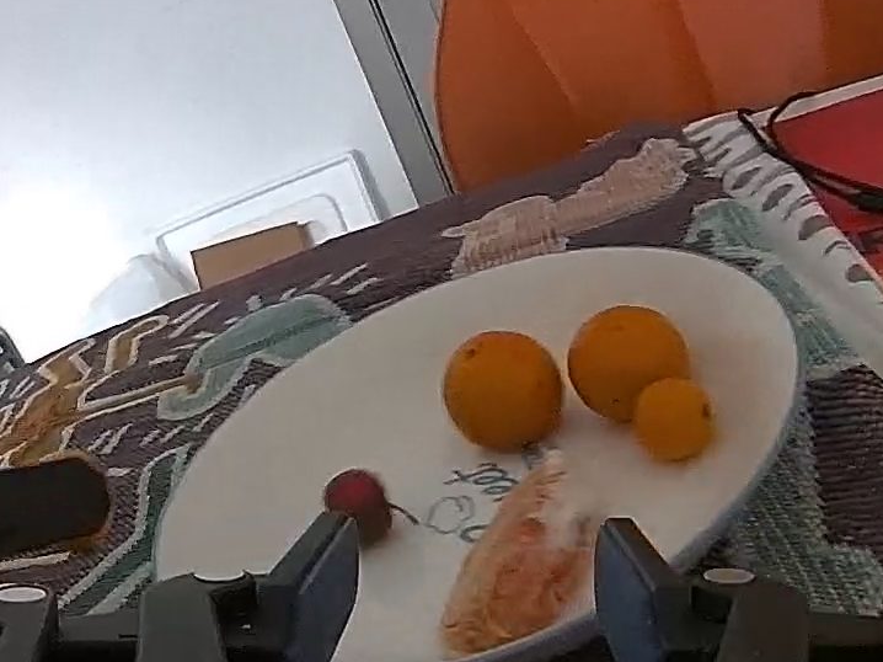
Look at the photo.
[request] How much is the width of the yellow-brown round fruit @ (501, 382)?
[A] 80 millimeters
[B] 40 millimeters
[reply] B
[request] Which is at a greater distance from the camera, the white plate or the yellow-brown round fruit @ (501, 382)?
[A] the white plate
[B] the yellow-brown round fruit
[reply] A
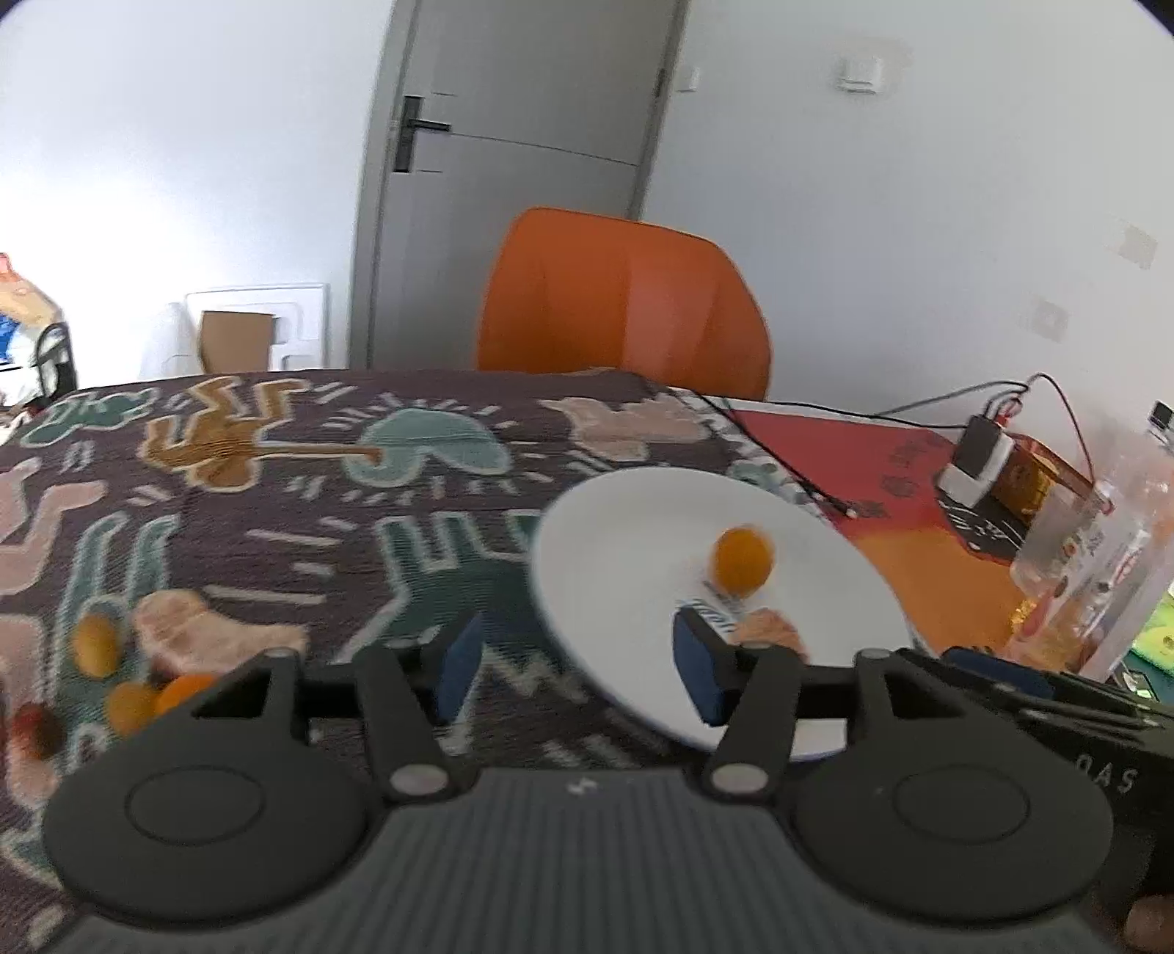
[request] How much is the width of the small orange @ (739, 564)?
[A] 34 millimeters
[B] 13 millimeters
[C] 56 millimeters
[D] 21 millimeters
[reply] A
